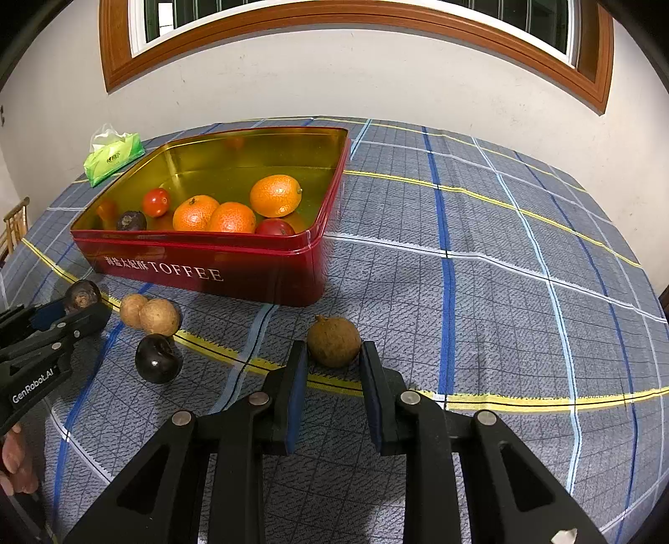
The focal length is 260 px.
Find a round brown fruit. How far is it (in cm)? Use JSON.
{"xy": [333, 339], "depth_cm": 11.2}
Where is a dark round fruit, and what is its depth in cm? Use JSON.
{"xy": [157, 363], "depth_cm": 10.3}
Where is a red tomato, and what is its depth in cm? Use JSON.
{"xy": [157, 201], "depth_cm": 19.6}
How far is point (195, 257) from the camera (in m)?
0.13
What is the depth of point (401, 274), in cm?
16.4
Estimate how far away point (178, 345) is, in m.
0.13
